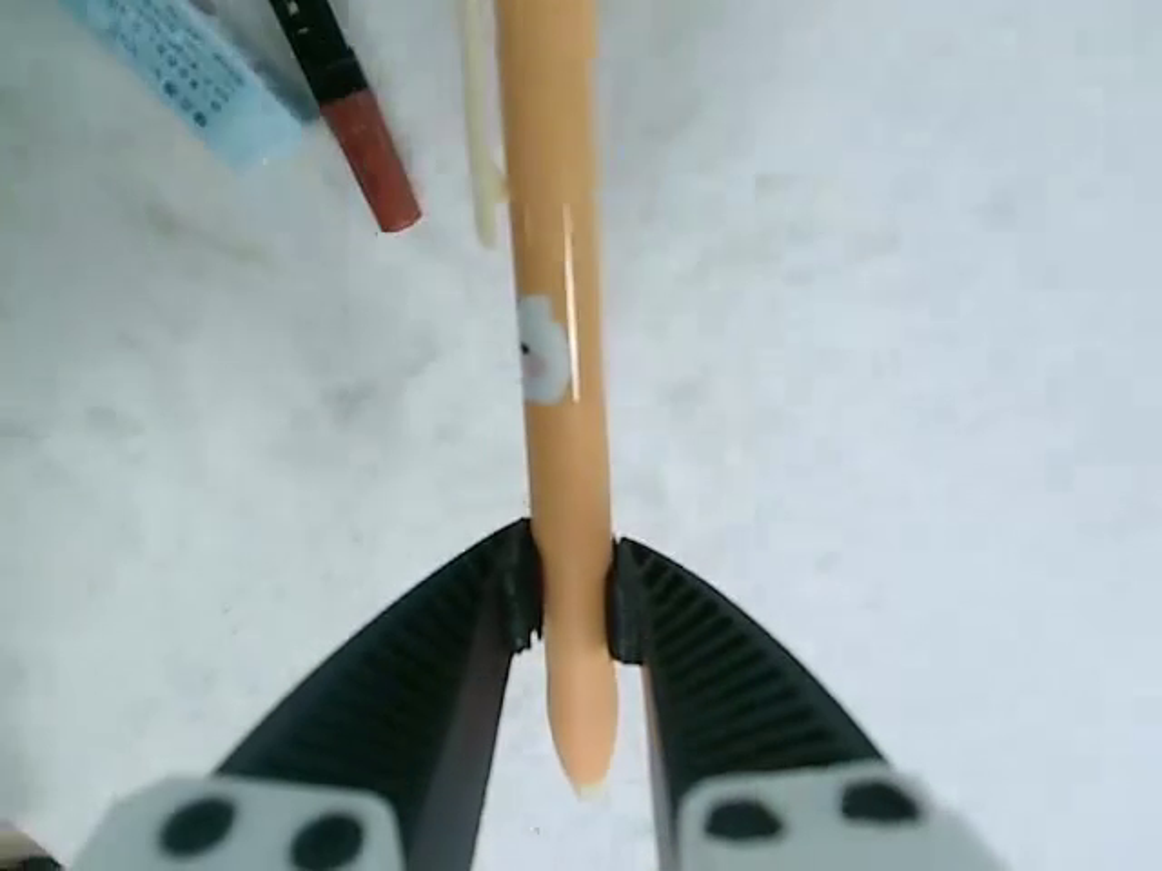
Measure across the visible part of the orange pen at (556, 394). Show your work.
True size ≈ 1.1 cm
Edge pixels: (525, 397), (602, 392)
Size in the image = √((602 − 525)² + (397 − 392)²) = 77 px
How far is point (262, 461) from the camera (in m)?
0.20
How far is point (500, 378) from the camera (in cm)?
19.1
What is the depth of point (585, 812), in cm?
24.3
